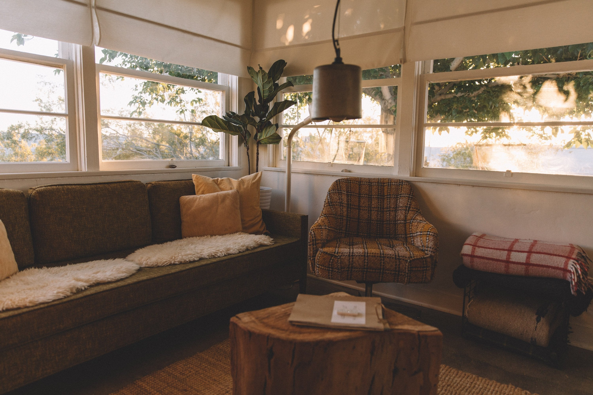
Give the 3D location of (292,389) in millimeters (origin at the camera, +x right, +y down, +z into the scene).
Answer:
(-12, 651, 1306)

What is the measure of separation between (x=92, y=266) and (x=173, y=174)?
3.91 ft

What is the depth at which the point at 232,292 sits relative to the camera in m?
2.33

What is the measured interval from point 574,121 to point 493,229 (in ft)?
2.61

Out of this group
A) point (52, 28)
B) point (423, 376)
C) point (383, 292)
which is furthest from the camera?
point (383, 292)

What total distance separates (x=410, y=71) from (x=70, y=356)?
267 cm

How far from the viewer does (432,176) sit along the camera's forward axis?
2.82 meters

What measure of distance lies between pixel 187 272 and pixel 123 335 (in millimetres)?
416

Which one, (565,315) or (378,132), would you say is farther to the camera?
(378,132)

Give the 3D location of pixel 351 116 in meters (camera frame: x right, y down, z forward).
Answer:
(0.19, -0.28, 1.35)

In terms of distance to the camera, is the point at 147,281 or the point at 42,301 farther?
the point at 147,281

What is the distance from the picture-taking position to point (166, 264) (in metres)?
2.10

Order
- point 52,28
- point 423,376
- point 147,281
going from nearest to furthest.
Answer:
point 423,376
point 147,281
point 52,28

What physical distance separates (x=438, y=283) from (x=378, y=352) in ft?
5.28

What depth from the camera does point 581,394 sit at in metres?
1.82

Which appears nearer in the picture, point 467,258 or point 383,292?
point 467,258

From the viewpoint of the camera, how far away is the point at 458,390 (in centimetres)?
182

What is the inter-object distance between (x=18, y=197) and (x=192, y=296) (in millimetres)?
1073

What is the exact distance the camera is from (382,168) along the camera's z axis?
3062mm

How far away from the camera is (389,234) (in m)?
2.78

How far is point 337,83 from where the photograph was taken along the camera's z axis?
4.29ft

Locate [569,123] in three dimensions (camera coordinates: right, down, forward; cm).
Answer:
(164, -44, 231)

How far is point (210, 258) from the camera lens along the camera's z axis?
225cm
